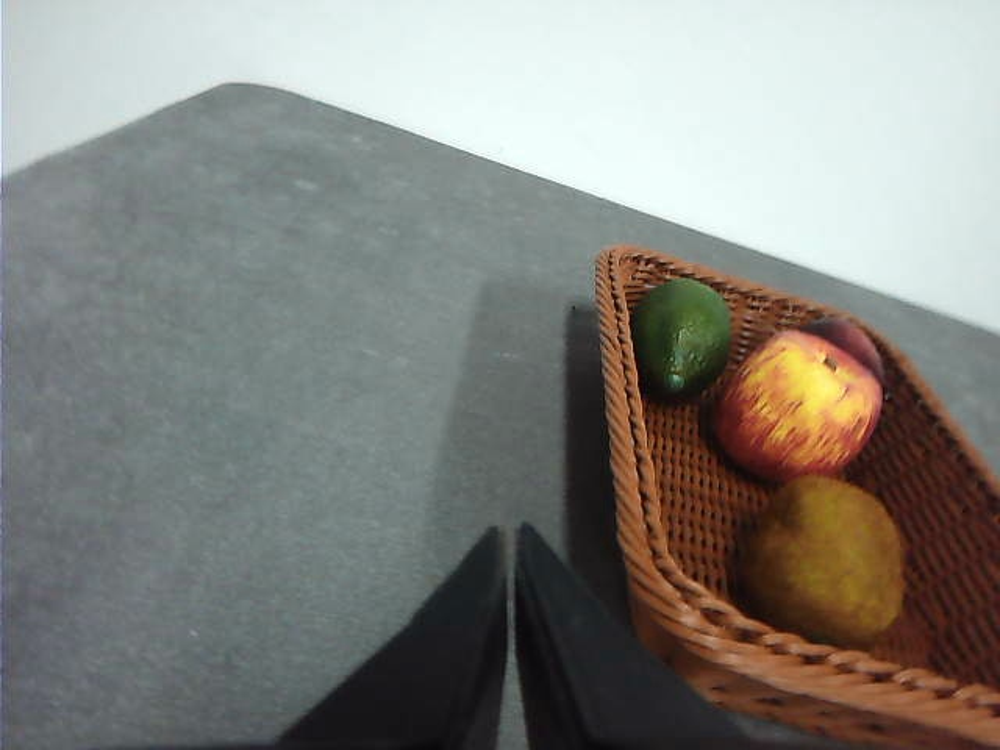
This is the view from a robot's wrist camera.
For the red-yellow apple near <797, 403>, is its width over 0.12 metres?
No
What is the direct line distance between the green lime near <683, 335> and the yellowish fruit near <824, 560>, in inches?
5.7 inches
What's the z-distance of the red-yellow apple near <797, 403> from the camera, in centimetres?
Estimated at 32.5 centimetres.
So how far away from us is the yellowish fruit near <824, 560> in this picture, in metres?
0.257 metres from the camera.
